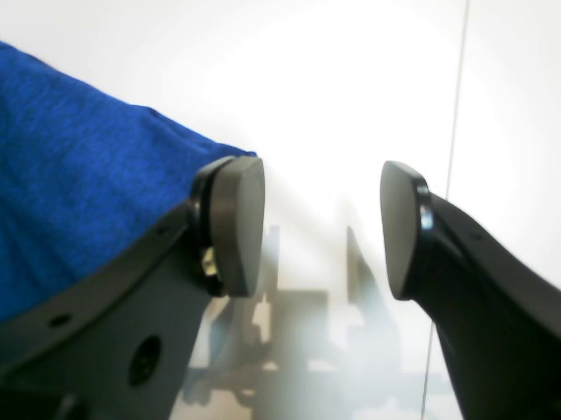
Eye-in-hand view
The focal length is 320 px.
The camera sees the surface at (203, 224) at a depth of 8.7 cm.
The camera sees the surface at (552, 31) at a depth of 18.1 cm.
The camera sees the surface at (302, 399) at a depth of 19.9 cm.
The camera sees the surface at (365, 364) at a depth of 19.4 cm.
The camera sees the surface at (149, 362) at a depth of 7.6 cm.
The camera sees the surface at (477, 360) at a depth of 6.4 cm.
